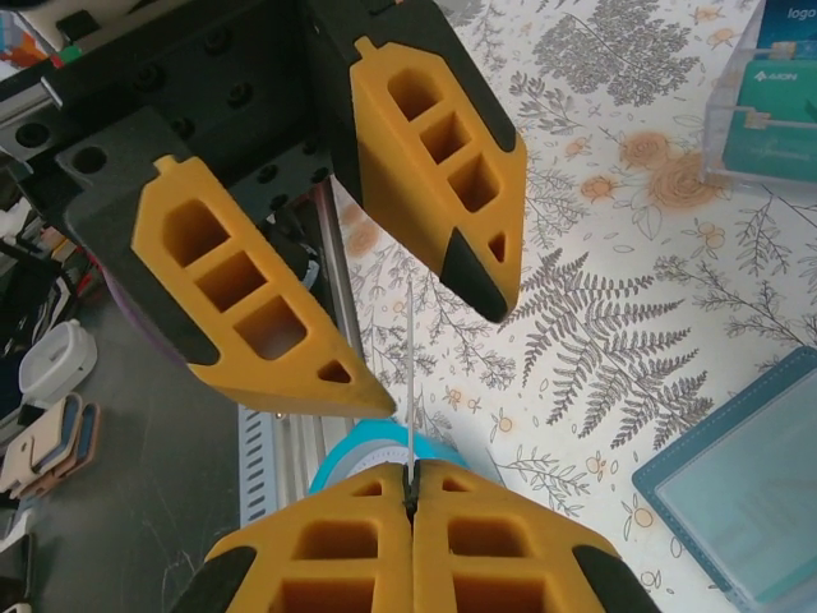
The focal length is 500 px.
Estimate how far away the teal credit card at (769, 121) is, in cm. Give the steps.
Real size ~ 5.9 cm
Edge pixels: (769, 60), (769, 175)
Size in pixels = 175 - 60 = 115 px
Depth = focal length * real size / size in pixels = 500 * 5.9 / 115 = 25.7 cm
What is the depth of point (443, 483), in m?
0.082
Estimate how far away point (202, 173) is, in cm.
9.5
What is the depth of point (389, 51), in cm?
10.8
